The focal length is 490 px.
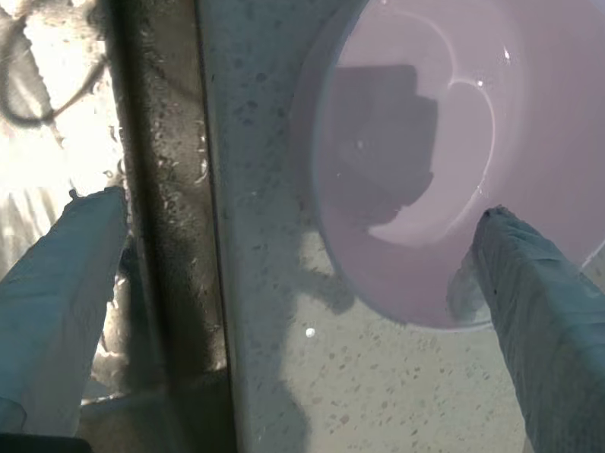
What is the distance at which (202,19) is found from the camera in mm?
150

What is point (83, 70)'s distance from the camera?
335 millimetres

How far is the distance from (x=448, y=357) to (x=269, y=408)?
87 millimetres

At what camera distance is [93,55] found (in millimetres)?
335

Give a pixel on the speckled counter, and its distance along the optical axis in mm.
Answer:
(375, 393), 224 mm

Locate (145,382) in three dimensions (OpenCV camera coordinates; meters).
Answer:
(-0.136, 0.134, 0.405)

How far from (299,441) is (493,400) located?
10.6 centimetres

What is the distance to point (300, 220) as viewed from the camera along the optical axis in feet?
0.599

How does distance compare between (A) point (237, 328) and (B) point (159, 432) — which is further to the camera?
(B) point (159, 432)

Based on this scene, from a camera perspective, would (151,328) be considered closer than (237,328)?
No

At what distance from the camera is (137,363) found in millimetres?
400

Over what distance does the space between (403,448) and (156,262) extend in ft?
0.738

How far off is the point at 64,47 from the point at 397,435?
12.66 inches

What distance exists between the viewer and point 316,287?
0.193 metres

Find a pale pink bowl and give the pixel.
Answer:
(489,134)

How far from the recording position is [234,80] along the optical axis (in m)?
0.158

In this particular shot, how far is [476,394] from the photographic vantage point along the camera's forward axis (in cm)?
24.6

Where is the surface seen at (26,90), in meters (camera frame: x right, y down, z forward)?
(-0.193, -0.095, 0.325)

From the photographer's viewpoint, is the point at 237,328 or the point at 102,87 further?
the point at 102,87
